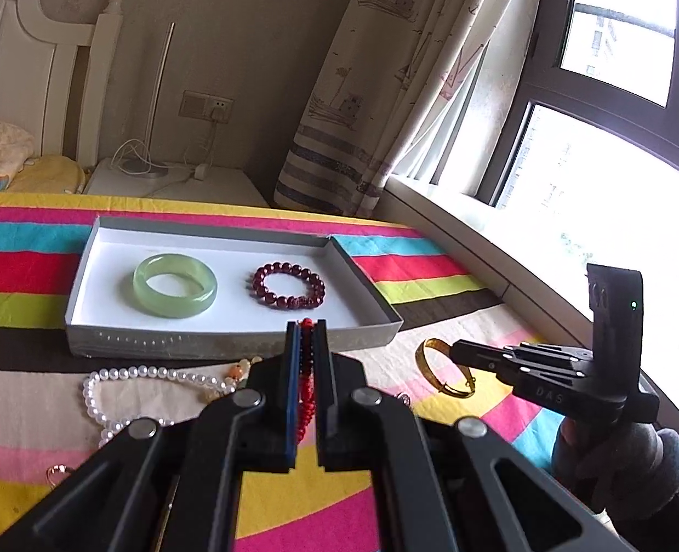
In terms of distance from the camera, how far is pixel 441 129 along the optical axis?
0.80 meters

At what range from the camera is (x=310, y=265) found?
0.42 m

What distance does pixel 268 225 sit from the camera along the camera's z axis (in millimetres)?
476

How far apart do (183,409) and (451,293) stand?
407 millimetres

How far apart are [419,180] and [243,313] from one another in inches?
28.41

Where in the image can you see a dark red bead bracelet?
[289,286]

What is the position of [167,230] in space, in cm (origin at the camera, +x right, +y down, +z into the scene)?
(-18.6, -4.7, 33.0)

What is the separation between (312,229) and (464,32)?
53.4cm

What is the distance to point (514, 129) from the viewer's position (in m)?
0.89

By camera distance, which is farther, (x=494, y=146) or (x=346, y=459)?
(x=494, y=146)

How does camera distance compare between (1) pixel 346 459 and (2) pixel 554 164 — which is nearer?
(1) pixel 346 459

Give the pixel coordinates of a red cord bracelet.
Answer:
[307, 371]

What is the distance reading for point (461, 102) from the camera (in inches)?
30.61

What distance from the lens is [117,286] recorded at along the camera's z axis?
25.3cm

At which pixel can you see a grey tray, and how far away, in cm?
[232,343], 23.6 cm

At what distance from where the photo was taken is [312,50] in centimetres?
98.3

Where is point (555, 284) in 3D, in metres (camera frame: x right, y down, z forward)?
(0.378, 0.023, 0.502)

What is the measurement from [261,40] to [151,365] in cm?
107.6

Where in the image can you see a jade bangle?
(174, 284)

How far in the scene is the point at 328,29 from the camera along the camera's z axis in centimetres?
95.5

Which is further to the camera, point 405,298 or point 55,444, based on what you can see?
point 405,298
